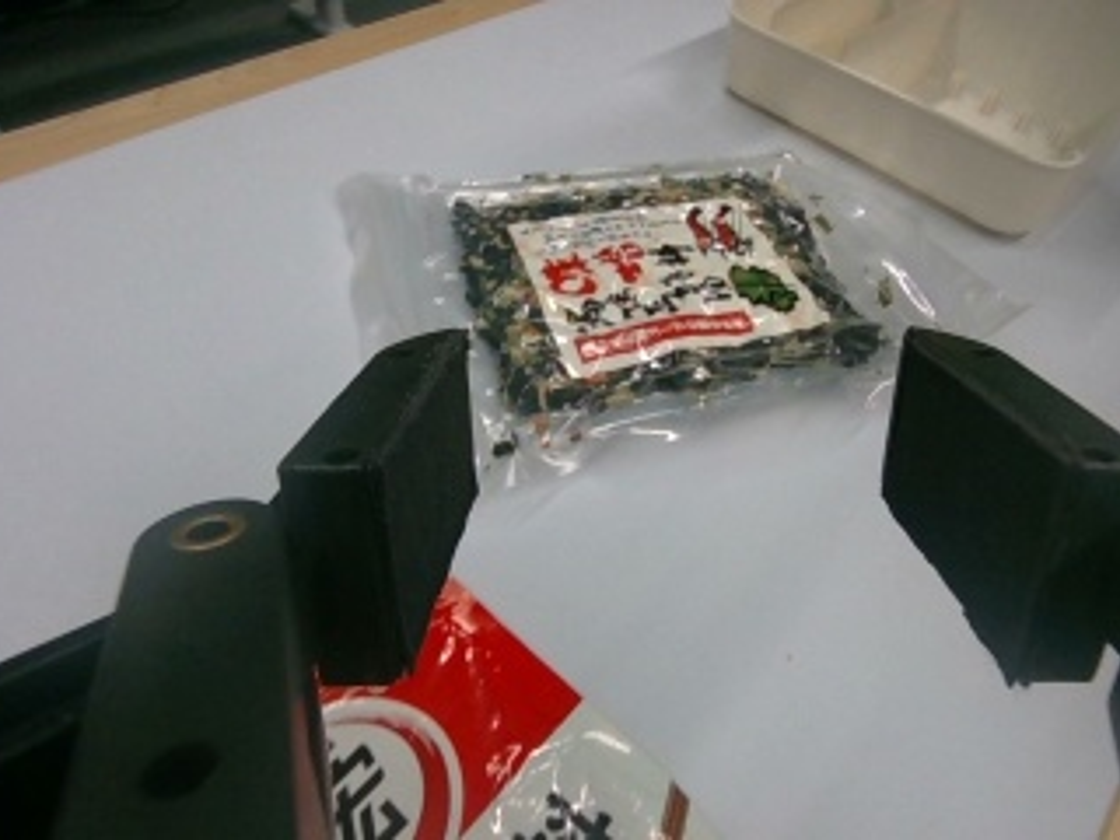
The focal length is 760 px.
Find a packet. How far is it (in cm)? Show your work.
Location: (663, 288)
Opposite edges: (362, 335), (1008, 302)
Size in the image = √((1008 − 362)² + (335 − 302)²) = 647 px
Physical size ≈ 30.3 cm
Distance from the camera = focal length × physical size / size in the image = 760 × 30.3 / 647 = 35.6 cm
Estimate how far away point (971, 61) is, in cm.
48.9
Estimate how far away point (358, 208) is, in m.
0.37
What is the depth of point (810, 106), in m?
0.44
